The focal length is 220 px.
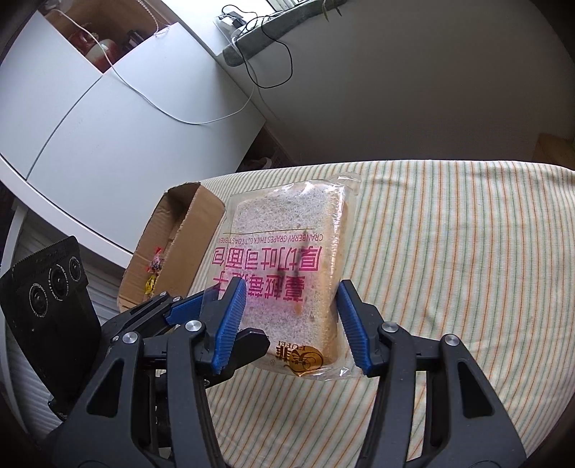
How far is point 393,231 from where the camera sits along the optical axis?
195 mm

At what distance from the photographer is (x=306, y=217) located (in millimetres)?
123

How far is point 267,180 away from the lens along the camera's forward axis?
336 millimetres

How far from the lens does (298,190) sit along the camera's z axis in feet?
0.44

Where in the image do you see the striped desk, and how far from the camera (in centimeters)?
(449, 234), 16.1 centimeters

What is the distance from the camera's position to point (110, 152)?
0.37 meters

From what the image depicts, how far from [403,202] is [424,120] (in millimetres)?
472

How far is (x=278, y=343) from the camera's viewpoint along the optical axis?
0.10 m

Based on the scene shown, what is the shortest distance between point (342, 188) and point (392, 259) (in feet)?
0.32

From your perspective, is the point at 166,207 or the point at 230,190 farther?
the point at 166,207

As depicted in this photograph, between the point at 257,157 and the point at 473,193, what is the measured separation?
793 millimetres

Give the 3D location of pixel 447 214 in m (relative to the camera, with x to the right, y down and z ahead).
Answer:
(0.148, -0.013, 0.170)

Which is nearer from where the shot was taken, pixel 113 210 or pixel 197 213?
pixel 197 213

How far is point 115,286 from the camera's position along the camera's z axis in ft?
1.63

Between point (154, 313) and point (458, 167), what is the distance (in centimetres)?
30.9

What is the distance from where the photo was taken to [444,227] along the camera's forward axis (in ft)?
0.55

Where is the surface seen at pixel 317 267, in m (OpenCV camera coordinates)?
(0.014, 0.020, 0.109)

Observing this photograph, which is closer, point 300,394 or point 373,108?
point 300,394
